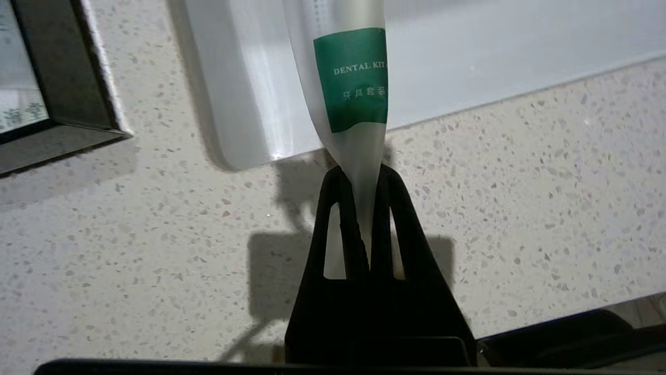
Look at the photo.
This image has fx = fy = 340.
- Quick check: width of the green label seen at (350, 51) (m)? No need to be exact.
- Close to 0.02 m.
